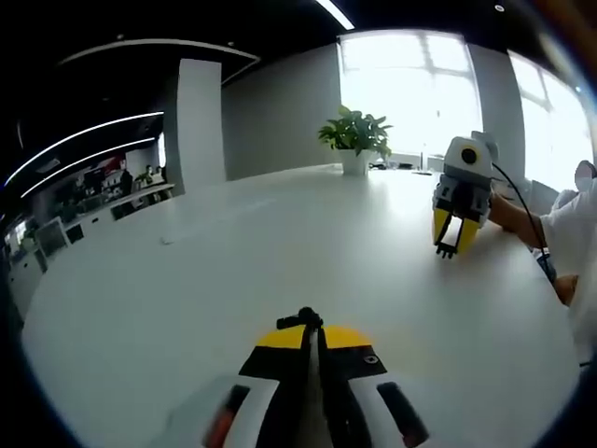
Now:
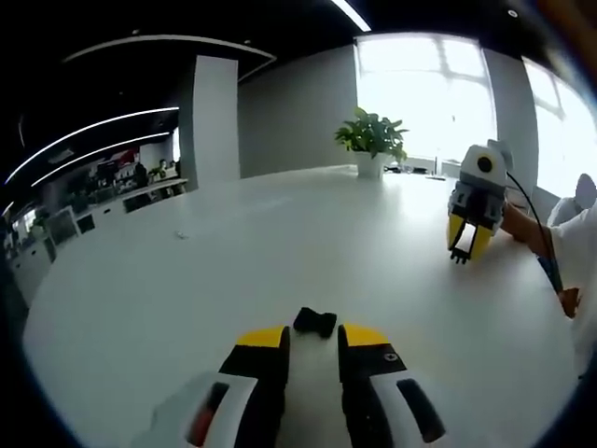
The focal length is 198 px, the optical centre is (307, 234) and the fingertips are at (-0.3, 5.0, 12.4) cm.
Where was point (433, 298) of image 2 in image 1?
[422, 293]
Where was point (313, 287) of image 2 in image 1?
[301, 287]
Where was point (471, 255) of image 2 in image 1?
[458, 248]
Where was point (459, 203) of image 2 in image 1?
[443, 196]
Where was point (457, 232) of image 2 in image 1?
[442, 227]
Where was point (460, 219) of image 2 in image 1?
[445, 213]
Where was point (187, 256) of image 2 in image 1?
[174, 261]
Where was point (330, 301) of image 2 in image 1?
[323, 301]
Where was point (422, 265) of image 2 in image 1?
[409, 261]
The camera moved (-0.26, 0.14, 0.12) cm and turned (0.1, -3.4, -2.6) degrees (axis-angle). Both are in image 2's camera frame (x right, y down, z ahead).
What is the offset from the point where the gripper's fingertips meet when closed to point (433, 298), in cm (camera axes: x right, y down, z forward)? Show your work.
Match in image 1: (422, 293)
Lens distortion: too large to triangulate
Depth ~ 14.4 cm
Right of the camera ~ 11.3 cm
Down from the camera ~ 5.7 cm
Offset = (right, down, depth) - fingertips = (11.3, 5.7, 14.4) - (-0.3, 5.0, 12.4) = (11.6, 0.7, 2.0) cm
Between the fingers? no
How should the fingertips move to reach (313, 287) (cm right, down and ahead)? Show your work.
Match in image 1: (301, 287)
Lens distortion: small
Corrected for the turn = (301, 287) rotated by (-0.1, 3.4, 2.6) degrees = (310, 287)
Parallax in x = 310 - 313 = -3 px, too small to triangulate
Depth ~ 17.6 cm
Right of the camera = (x - centre x) * depth / focal length = (313 - 307) * 17.6 / 198 = 0.5 cm
Down from the camera = (y - centre y) * depth / focal length = (287 - 234) * 17.6 / 198 = 4.7 cm
Offset = (right, down, depth) - fingertips = (0.5, 4.7, 17.6) - (-0.3, 5.0, 12.4) = (0.8, -0.3, 5.2) cm
Between the fingers? no
